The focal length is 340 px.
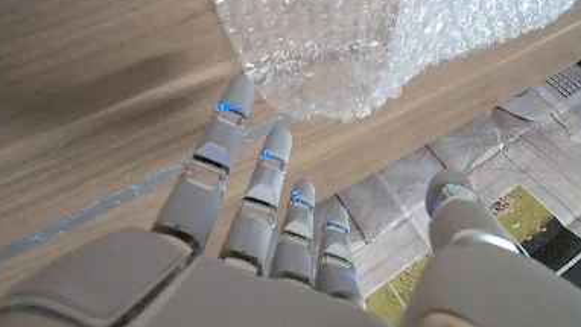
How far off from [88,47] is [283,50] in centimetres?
10.6

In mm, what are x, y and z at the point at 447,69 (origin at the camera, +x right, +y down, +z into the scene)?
(176, -96, 380)

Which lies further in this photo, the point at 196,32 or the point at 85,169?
the point at 85,169

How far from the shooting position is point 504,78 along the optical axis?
1.666ft

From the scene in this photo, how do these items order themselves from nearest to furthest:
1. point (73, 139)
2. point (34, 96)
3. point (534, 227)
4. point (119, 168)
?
point (34, 96) → point (73, 139) → point (119, 168) → point (534, 227)

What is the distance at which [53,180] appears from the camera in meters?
0.21

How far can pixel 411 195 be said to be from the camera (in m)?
0.54

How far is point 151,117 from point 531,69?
0.58 metres

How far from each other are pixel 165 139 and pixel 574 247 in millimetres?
561

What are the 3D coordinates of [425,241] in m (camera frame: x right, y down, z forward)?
(0.210, 0.112, 0.506)

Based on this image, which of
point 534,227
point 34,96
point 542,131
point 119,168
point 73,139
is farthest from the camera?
point 542,131

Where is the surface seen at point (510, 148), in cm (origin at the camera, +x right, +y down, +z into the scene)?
(37.8, -2.3, 56.6)

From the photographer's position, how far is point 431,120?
1.611ft

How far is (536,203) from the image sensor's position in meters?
0.51

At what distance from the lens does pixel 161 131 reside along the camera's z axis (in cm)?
22.9

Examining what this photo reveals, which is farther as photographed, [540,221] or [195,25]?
[540,221]

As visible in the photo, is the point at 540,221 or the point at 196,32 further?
the point at 540,221

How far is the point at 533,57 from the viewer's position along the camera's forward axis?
496mm

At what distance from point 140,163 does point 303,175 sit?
213mm

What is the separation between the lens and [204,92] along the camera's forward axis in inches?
8.73

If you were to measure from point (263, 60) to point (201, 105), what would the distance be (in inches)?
1.95

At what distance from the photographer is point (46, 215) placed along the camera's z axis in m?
0.23

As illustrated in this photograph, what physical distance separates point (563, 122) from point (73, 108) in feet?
2.38
